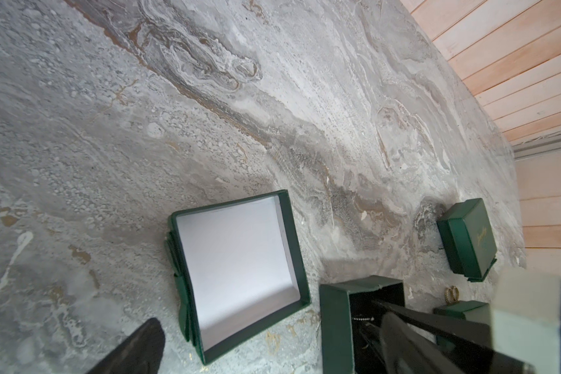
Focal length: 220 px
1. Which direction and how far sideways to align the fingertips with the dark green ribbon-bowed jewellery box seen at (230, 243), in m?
Left 0.031 meters.
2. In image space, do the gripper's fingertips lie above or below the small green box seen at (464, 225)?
Below.
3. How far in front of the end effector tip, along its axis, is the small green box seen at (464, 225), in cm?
18.8 centimeters.
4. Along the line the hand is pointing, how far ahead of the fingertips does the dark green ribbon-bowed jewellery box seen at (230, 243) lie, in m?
0.070 meters.
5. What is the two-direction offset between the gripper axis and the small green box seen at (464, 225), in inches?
Right 10.2 inches / down 2.9 inches.
